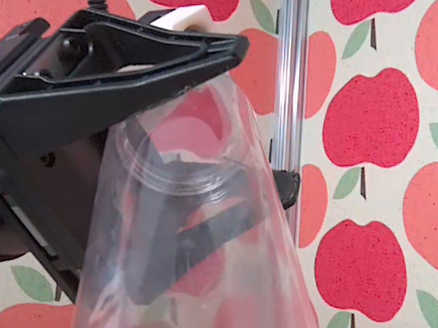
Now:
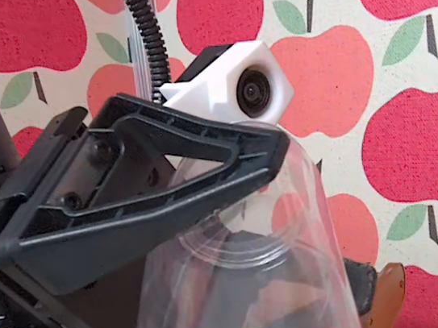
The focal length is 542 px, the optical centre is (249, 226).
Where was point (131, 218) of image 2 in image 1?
moved
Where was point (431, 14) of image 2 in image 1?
out of view
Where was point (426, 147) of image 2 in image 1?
out of view
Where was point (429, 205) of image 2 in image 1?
out of view
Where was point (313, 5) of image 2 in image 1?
out of view
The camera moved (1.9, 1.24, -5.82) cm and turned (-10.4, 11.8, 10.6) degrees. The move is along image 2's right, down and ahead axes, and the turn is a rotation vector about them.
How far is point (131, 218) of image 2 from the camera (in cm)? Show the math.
In image 1: it moved, so can't triangulate
Estimated depth ≈ 14.8 cm
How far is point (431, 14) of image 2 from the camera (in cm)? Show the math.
In image 1: out of view, so can't triangulate
Estimated depth ≈ 61.6 cm
